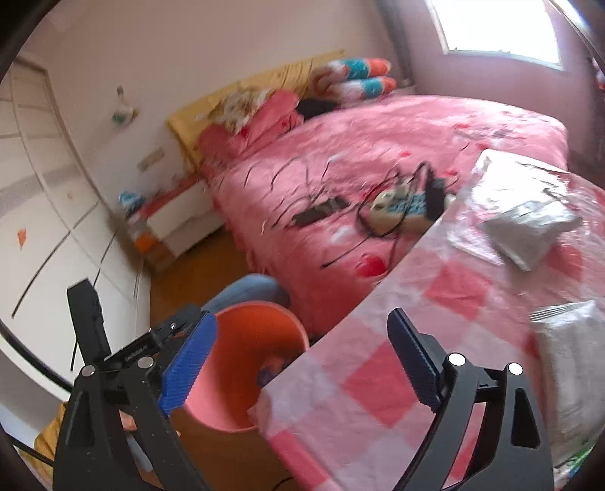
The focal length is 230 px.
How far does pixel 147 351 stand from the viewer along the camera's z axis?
0.500ft

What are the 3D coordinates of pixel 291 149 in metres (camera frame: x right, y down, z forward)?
(-0.068, -0.533, 1.151)

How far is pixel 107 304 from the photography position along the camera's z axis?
3.066 feet

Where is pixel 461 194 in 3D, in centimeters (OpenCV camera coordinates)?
(22.9, -8.2, 28.0)

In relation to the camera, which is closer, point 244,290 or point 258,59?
point 244,290

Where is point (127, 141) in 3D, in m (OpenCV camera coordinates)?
(-1.432, -0.885, 1.331)

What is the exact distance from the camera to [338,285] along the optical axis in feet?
1.200

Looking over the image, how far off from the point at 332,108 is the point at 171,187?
58.24 inches

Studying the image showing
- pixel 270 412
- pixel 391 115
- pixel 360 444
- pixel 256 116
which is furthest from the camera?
pixel 256 116

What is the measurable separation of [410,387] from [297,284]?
33.3cm

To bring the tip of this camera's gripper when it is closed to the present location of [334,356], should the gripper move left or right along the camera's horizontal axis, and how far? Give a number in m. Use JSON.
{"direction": "right", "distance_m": 0.024}

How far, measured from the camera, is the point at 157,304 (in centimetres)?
135.4

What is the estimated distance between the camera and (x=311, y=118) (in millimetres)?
1610

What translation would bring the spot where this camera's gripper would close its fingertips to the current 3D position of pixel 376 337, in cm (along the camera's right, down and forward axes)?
(6.0, 3.8, 5.3)

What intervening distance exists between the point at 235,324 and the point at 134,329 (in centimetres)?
117.3

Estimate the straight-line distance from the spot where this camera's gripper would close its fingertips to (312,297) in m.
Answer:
0.290

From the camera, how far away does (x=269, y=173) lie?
91.4cm

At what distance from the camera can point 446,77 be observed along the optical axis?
167.2 cm

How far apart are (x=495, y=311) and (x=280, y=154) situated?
1.197 m

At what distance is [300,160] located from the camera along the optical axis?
0.939 metres

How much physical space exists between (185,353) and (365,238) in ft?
1.249

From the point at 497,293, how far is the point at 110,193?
7.442 ft

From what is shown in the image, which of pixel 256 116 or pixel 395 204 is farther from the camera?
pixel 256 116

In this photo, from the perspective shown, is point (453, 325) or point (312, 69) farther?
point (312, 69)

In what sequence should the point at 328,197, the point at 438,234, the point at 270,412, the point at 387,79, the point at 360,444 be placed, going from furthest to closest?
1. the point at 387,79
2. the point at 328,197
3. the point at 438,234
4. the point at 270,412
5. the point at 360,444

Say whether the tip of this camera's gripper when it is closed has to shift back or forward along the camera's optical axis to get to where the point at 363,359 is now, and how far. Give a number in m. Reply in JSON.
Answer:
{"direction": "forward", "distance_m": 0.042}

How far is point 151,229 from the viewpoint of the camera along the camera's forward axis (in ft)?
4.477
